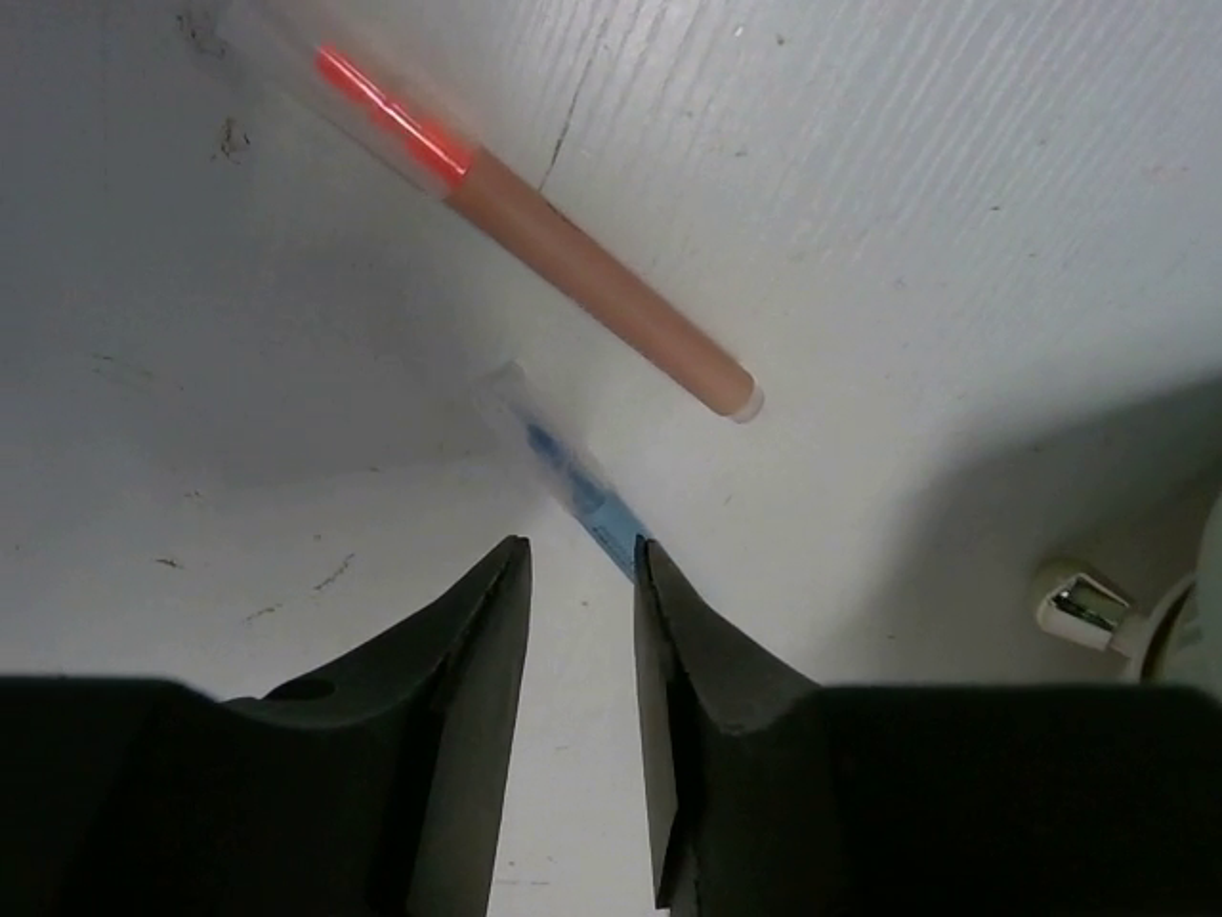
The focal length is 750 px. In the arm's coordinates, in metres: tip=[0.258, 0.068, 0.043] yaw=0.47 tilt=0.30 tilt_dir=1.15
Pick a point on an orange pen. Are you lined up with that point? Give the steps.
Orange pen: at (298, 39)
Where the gripper would land: (553, 455)
Error right in the picture ≈ -0.035 m
Error up in the picture ≈ 0.086 m
Picture right, in the arm's axes = (cos(yaw), sin(yaw)) = (cos(0.47), sin(0.47)) = (0.892, 0.453)
Picture up, in the arm's axes = (-sin(yaw), cos(yaw)) = (-0.453, 0.892)
Move = error right × picture right + error up × picture up = -0.035 × (0.892, 0.453) + 0.086 × (-0.453, 0.892) = (-0.070, 0.061) m
Target = tip + move = (0.258, 0.068) + (-0.070, 0.061) = (0.188, 0.129) m
Length of the move = √((-0.070)² + 0.061²) = 0.093 m
Lined up (within 0.02 m)? 0.093 ≥ 0.02, so no
